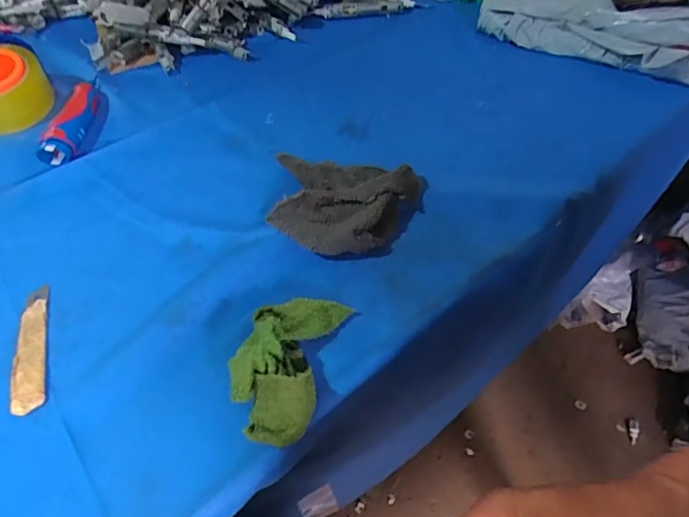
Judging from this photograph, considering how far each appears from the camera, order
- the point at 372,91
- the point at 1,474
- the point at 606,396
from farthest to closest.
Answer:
the point at 606,396, the point at 372,91, the point at 1,474

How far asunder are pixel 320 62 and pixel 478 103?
203 millimetres

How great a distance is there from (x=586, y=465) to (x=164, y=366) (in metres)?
0.857

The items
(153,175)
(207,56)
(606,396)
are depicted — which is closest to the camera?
(153,175)

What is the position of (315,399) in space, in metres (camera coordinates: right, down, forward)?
(-0.020, 0.098, 0.349)

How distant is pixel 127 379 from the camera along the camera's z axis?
368 millimetres

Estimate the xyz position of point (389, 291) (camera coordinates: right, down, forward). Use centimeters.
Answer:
(3.7, 2.7, 40.9)

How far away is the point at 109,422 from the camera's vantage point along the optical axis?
350 millimetres

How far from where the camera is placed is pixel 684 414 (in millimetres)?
935

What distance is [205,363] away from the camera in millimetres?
376

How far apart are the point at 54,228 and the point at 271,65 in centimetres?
31.5

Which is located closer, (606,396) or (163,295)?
(163,295)

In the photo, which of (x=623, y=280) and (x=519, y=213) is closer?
(x=519, y=213)

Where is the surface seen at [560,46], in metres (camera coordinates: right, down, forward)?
(0.259, -0.254, 0.600)

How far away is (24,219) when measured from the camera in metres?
0.477

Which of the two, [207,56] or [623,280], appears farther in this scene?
[623,280]

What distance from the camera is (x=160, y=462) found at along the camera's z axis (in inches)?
13.21

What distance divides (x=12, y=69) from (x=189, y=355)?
0.423 metres

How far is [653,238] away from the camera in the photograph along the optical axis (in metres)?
1.024

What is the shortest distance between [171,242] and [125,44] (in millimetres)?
346

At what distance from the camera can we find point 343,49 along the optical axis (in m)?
0.639

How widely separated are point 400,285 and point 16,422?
29.7 centimetres

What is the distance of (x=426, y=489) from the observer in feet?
2.972
